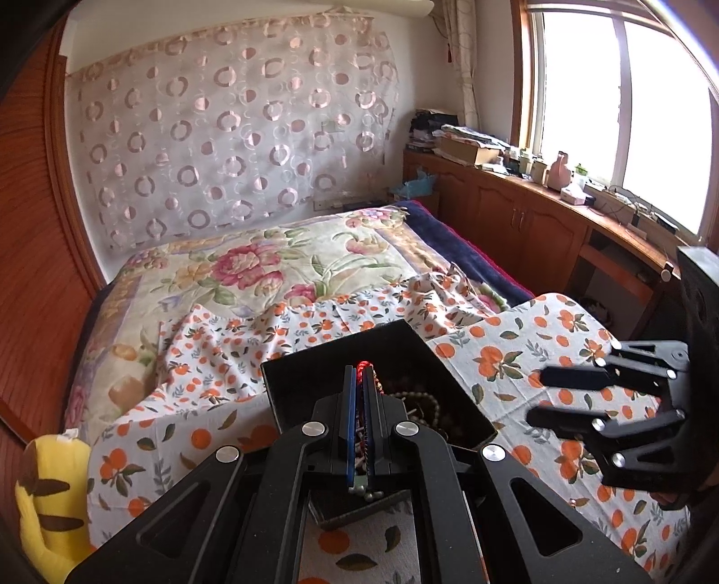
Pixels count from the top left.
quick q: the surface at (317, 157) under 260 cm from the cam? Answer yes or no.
yes

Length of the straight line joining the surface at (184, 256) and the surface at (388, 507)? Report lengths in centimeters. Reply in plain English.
A string stretched from the surface at (184, 256) to the surface at (388, 507) would measure 116 cm.

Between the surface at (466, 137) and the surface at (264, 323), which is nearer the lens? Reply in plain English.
Looking at the surface at (264, 323) and the surface at (466, 137), what sits nearer the lens is the surface at (264, 323).

